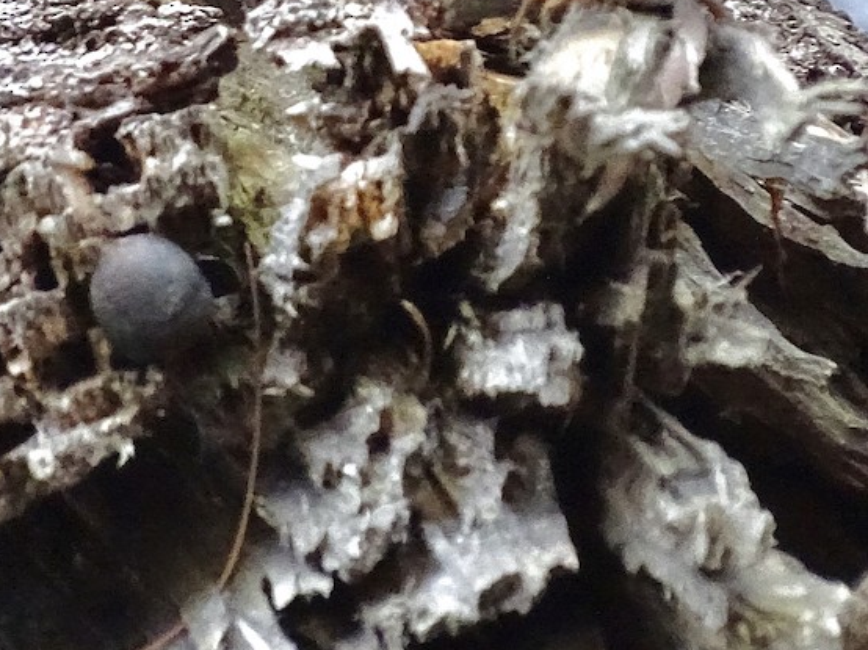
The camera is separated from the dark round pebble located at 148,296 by 0.42 m.
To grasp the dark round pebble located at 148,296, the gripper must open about 0.02 m.
